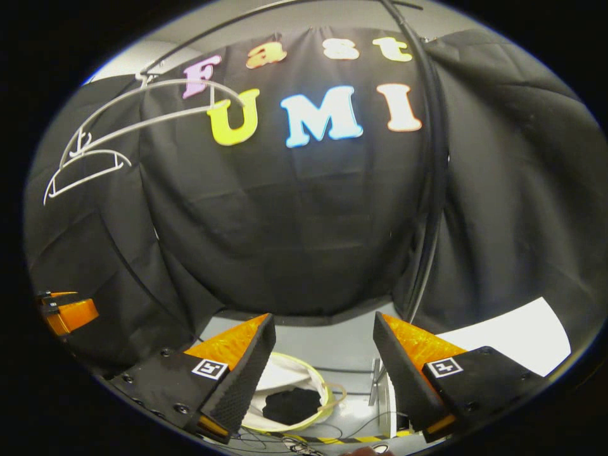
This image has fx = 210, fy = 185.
A string stretched from the grey floor at pixel (x=334, y=349) to the spot at (x=377, y=145) would measure 110.8 cm.
A string stretched from the spot at (x=403, y=101) to the spot at (x=444, y=265) would measure 85.9 cm.
A string stretched from the spot at (x=205, y=285) to the spot at (x=330, y=82) would measure 140.1 cm.
